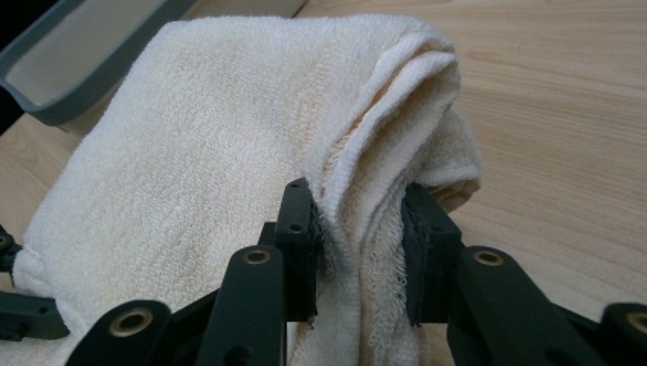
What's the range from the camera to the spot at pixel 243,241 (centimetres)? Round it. 10 cm
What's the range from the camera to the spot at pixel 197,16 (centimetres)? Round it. 24 cm
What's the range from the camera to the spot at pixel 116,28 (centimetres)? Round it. 36 cm
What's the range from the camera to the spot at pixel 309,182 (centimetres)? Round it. 9 cm
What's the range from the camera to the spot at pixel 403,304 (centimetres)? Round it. 9 cm
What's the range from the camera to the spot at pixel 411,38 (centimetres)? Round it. 8 cm
